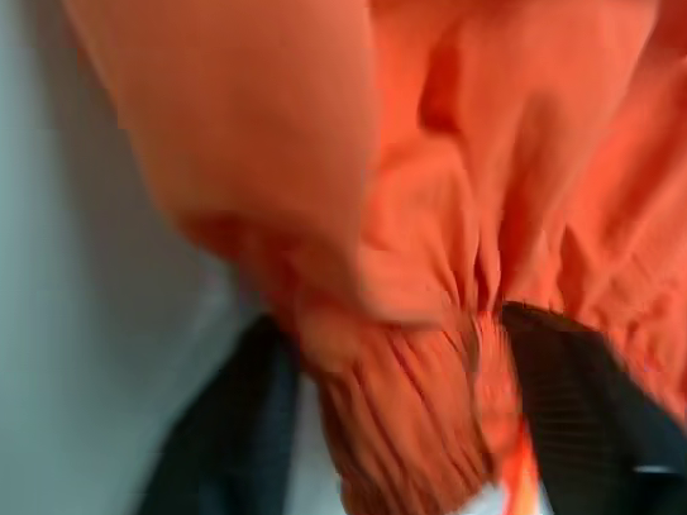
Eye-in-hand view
Question: What's the range from the camera to the spot at pixel (470, 320)?
Answer: 91 millimeters

Question: What's the range from the camera to the spot at pixel (356, 357)?
Answer: 77 millimeters

Question: What's the range from the camera to the spot at pixel (354, 438)?
Answer: 78 millimeters

Question: What's the range from the camera to the spot at pixel (464, 114)?
Answer: 82 millimeters

Question: What's the range from the camera to the spot at pixel (189, 342)?
Answer: 81 millimeters

Question: What's the range from the camera to the spot at pixel (678, 370)?
Answer: 164 millimeters

Question: How far does the spot at pixel (394, 390) lie from the point of view of this shot?
Answer: 78 millimeters

